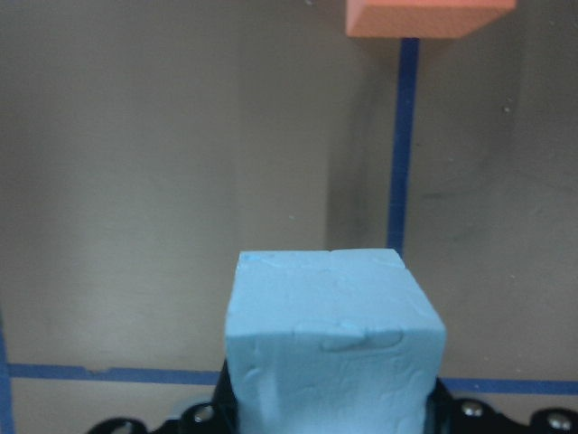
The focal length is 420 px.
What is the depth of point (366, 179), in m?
0.231
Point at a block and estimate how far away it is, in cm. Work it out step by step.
Pixel: (336, 334)
Opposite edges: (225, 341), (444, 341)
Span in the image = 444 - 225 = 219 px
Real span ≈ 6.0 cm
Depth = focal length * real span / span in the image = 420 * 6.0 / 219 = 11.5 cm
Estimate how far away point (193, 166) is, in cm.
23.0
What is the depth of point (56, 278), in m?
0.245
